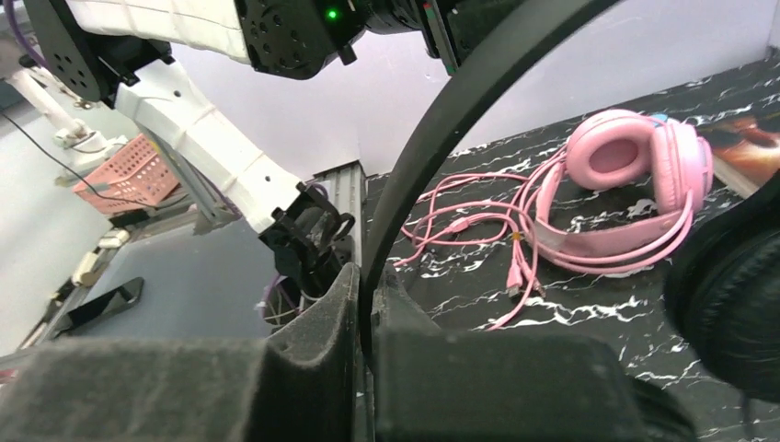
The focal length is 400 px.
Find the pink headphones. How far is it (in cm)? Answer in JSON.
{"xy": [624, 143], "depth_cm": 47.7}
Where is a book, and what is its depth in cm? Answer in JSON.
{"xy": [743, 137], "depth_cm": 50.5}
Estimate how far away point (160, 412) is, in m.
0.029
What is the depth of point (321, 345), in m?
0.071
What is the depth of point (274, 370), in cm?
3.8
